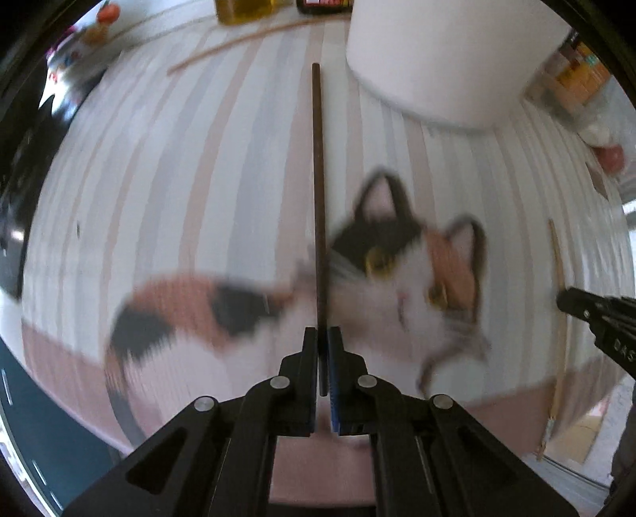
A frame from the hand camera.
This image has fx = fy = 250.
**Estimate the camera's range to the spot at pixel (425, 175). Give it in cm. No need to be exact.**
around 13 centimeters

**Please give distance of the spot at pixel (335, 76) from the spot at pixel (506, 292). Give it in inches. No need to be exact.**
around 8 inches

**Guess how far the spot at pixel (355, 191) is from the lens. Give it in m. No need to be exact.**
around 0.13 meters

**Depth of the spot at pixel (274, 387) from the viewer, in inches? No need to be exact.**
around 3 inches

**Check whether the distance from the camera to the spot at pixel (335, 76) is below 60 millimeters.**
nope

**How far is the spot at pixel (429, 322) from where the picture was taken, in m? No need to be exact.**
around 0.12 meters

